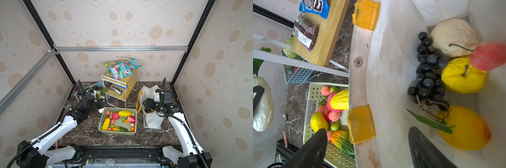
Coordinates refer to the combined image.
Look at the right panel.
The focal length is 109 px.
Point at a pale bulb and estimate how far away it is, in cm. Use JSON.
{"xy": [453, 36], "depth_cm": 19.9}
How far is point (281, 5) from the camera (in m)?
0.629
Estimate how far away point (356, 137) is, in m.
0.131
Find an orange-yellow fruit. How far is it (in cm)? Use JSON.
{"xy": [465, 129], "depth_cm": 16.9}
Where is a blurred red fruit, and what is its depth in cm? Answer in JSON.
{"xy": [490, 56], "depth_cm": 14.8}
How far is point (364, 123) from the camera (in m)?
0.143
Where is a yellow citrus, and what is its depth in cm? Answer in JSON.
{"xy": [463, 79], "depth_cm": 18.8}
